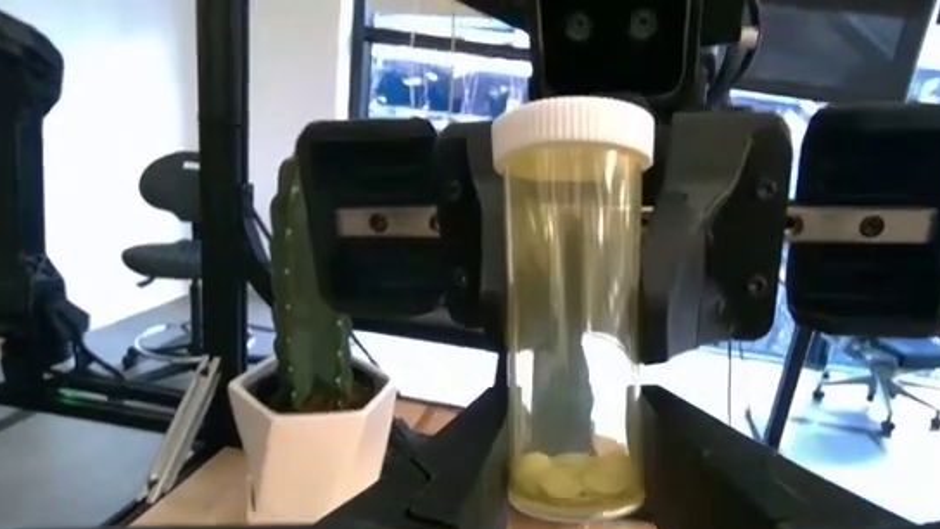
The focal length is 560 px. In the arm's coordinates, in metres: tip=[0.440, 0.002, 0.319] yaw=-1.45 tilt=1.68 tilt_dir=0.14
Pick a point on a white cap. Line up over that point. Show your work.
White cap: at (610, 121)
Going straight down, the gripper lands at: (585, 406)
Gap right in the picture: about -0.007 m, after correcting for the viewing angle (in raw pixels, the point is right of the landing spot)
Gap up in the picture: about -0.006 m, after correcting for the viewing angle (in raw pixels, the point is above the landing spot)
Picture right, in the arm's axes = (cos(yaw), sin(yaw)) = (cos(-1.45), sin(-1.45)) = (0.121, -0.993)
Picture up, in the arm's axes = (-sin(yaw), cos(yaw)) = (0.993, 0.121)
Move = gap right * picture right + gap up * picture up = -0.007 * (0.121, -0.993) + (-0.006) * (0.993, 0.121) = (-0.007, 0.006) m
Target = tip + move = (0.440, 0.002) + (-0.007, 0.006) = (0.433, 0.008) m
Length of the move = sqrt((-0.007)^2 + 0.006^2) = 0.009 m
Lined up before the move (within 0.02 m)? 0.009 < 0.02, so yes
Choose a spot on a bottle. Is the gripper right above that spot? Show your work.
Bottle: at (572, 140)
Going straight down, the gripper lands at: (585, 406)
Gap right in the picture: about -0.012 m
Gap up in the picture: about -0.008 m, after correcting for the viewing angle (in raw pixels, the point is above the landing spot)
Picture right, in the arm's axes = (cos(yaw), sin(yaw)) = (cos(-1.45), sin(-1.45)) = (0.121, -0.993)
Picture up, in the arm's axes = (-sin(yaw), cos(yaw)) = (0.993, 0.121)
Move = gap right * picture right + gap up * picture up = -0.012 * (0.121, -0.993) + (-0.008) * (0.993, 0.121) = (-0.009, 0.011) m
Target = tip + move = (0.440, 0.002) + (-0.009, 0.011) = (0.431, 0.013) m
Length of the move = sqrt((-0.009)^2 + 0.011^2) = 0.014 m
Lined up (within 0.02 m)? 0.014 < 0.02, so yes
